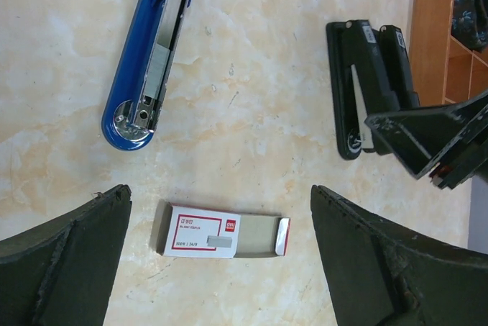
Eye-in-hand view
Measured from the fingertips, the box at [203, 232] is 10.8 cm away.
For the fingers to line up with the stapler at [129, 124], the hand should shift 6.1 cm left.
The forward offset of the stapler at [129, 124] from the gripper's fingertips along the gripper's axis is 6.8 cm.
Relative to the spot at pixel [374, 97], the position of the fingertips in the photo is lower.
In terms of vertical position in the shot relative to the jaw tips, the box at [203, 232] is further down.
